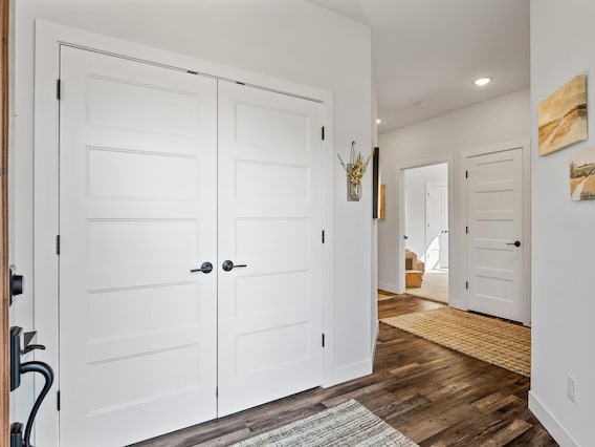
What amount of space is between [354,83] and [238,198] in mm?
1289

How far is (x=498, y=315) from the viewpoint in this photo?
428cm

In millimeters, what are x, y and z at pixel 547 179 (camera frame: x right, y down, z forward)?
(1454, -253, 1982)

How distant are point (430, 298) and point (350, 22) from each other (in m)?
4.20

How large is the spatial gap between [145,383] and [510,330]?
3.69 meters

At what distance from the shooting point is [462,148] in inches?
184

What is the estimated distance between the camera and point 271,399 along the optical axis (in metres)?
2.35

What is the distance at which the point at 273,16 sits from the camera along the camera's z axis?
2.30 meters

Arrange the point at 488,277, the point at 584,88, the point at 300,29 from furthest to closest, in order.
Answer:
1. the point at 488,277
2. the point at 300,29
3. the point at 584,88

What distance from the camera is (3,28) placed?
0.68 metres

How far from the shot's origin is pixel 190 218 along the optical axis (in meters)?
2.08

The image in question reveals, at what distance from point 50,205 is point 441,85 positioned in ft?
12.8

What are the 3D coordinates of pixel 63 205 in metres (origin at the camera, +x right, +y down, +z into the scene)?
(-1.14, -0.09, 1.77)

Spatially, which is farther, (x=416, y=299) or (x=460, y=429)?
(x=416, y=299)

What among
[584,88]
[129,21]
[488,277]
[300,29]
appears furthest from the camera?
[488,277]

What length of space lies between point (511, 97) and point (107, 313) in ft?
15.3

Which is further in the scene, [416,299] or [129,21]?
[416,299]

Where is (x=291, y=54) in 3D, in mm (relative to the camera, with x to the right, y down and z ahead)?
(-36, -1148, 2389)

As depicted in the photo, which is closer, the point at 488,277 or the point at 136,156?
the point at 136,156

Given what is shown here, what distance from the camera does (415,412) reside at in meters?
2.19

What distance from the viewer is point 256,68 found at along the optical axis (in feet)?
7.42

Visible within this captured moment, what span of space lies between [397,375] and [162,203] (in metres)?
2.15

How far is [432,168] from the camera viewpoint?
863 cm
